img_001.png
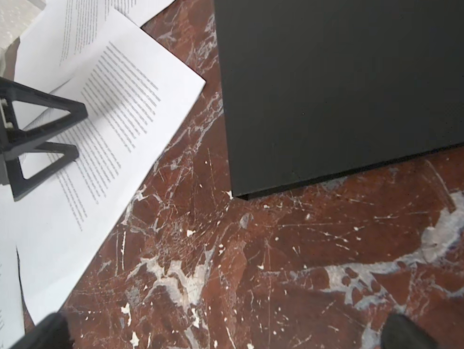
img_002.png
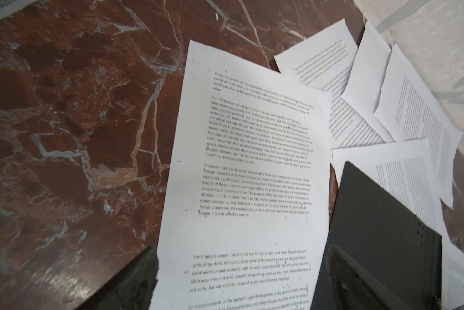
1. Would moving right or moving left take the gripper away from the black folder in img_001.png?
left
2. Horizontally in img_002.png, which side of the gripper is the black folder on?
right
